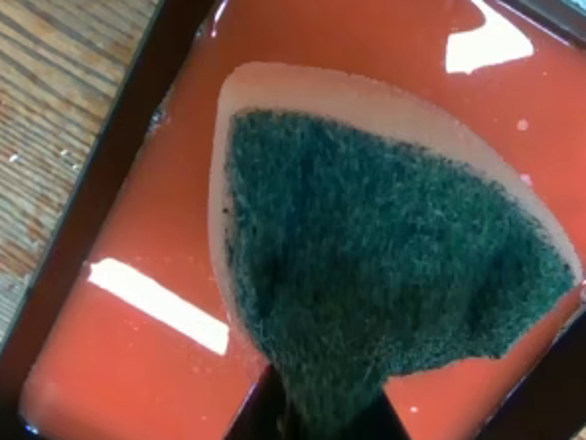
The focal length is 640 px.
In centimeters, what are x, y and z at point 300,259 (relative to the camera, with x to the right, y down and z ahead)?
(0.1, 0.5, 8.1)

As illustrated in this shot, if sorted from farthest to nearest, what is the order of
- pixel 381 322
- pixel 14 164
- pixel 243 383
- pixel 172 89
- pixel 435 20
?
1. pixel 243 383
2. pixel 14 164
3. pixel 172 89
4. pixel 435 20
5. pixel 381 322

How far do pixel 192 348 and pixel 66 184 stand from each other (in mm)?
83

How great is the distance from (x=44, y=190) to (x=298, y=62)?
0.114 meters

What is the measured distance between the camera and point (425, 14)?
0.670 ft

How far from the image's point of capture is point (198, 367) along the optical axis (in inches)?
10.67

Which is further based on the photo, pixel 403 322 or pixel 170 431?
pixel 170 431

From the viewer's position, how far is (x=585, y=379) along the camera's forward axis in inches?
8.69

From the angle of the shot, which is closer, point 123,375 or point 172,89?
point 172,89

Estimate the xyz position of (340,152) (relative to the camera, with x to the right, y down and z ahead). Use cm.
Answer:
(0.6, -0.9, 8.0)

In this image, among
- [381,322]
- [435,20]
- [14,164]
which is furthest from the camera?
[14,164]

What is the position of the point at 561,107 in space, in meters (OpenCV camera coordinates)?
(0.090, -0.038, 0.210)

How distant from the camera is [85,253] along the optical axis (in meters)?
0.252

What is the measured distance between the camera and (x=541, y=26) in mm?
200

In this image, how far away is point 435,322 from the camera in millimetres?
81

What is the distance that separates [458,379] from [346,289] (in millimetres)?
194

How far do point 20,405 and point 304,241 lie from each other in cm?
24.7

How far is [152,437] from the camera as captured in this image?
0.287m

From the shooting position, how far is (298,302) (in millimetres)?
80

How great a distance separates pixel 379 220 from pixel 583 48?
0.512ft

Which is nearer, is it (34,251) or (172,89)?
(172,89)

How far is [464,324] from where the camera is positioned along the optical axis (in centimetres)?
8.3

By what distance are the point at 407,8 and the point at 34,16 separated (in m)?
0.133
